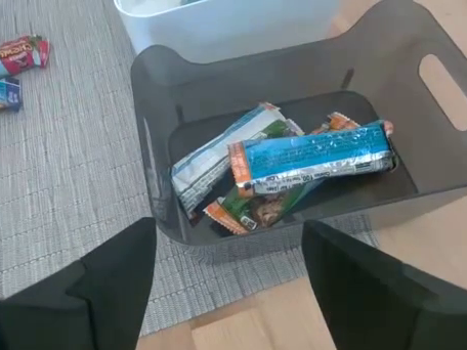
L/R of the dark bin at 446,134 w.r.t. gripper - Right.
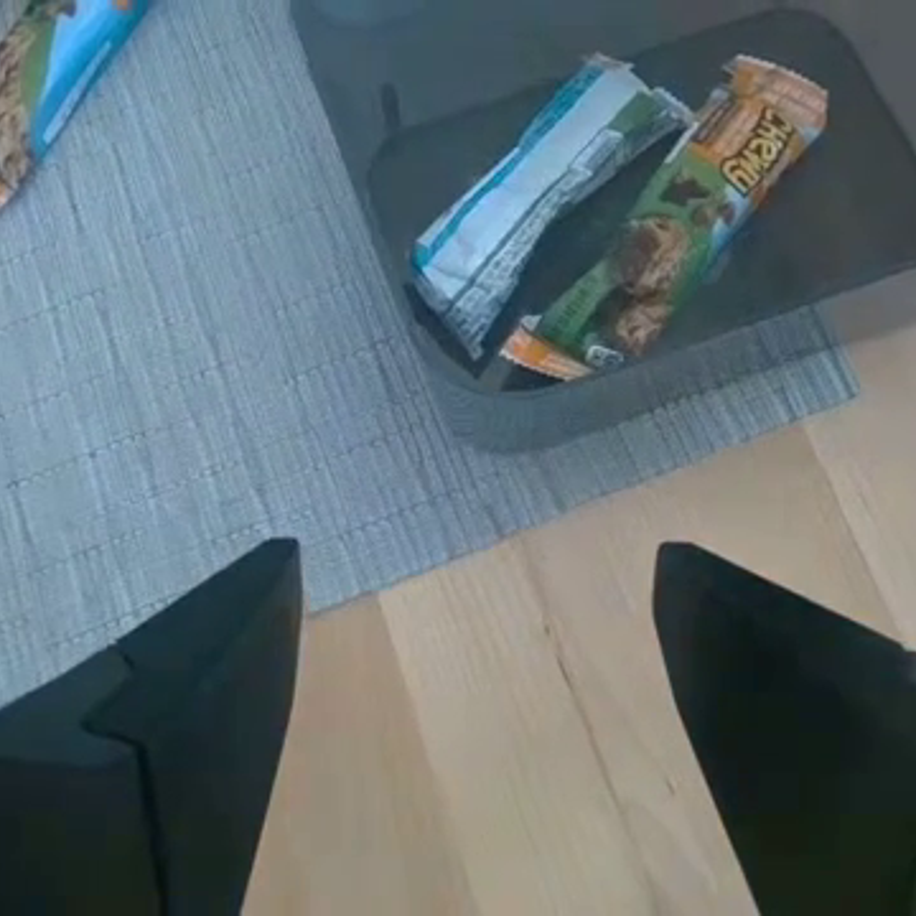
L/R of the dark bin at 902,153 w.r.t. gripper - Right.
